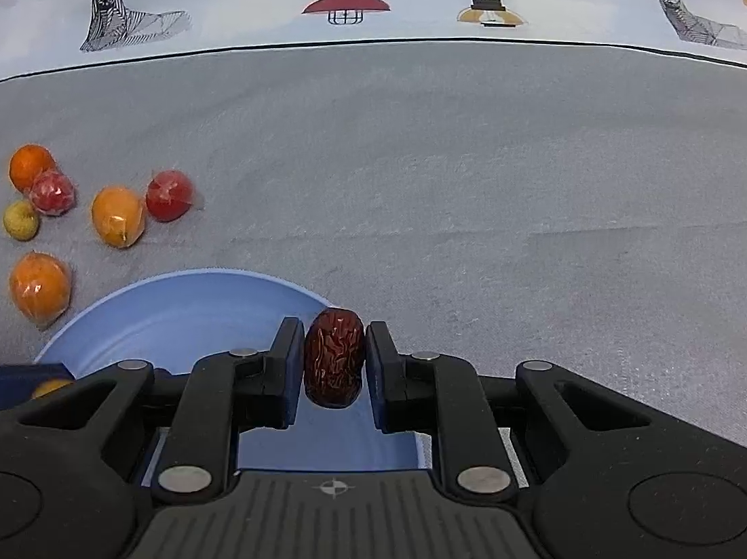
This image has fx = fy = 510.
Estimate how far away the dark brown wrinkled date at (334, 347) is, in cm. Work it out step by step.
Real size ≈ 2.9 cm
Opposite edges: (334, 308), (334, 408)
Apparent size = 408 − 308 = 100 px
Distance = focal length × real size / apparent size = 510 × 2.9 / 100 = 14.8 cm
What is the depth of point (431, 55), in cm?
40.6
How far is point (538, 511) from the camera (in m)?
0.050
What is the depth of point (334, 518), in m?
0.053
